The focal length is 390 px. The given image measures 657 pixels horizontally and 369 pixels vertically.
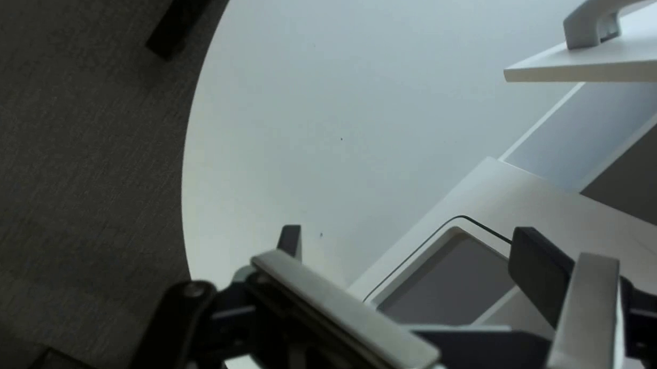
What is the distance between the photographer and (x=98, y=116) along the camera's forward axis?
1141 millimetres

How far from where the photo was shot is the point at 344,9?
1.339 feet

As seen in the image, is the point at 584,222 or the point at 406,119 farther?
the point at 406,119

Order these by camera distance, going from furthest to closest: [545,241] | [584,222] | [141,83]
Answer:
1. [141,83]
2. [584,222]
3. [545,241]

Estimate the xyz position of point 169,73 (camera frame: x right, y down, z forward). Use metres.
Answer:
(-0.446, -0.311, 1.111)

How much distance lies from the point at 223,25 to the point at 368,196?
24.4 cm

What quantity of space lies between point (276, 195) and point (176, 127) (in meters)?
0.815

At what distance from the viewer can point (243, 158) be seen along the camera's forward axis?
1.472ft

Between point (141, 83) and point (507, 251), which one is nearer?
point (507, 251)

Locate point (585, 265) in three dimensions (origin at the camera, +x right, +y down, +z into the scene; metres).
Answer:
(0.076, 0.024, 0.116)

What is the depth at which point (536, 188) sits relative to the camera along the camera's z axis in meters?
0.295

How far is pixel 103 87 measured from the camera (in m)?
1.116

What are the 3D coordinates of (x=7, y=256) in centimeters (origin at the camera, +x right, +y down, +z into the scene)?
(-102.3, 22.9, 126.6)

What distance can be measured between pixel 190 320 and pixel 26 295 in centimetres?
159.2

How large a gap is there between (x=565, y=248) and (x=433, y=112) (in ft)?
0.784

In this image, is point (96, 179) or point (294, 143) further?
point (96, 179)

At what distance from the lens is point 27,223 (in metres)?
1.235

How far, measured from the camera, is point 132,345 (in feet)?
4.550

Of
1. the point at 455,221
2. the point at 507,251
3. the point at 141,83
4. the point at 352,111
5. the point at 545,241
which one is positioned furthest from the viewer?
the point at 141,83

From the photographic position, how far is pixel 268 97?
430 mm

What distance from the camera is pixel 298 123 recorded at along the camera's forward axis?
0.439m

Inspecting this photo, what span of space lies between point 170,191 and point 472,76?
1.029 m

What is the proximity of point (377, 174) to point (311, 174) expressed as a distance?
0.076 meters
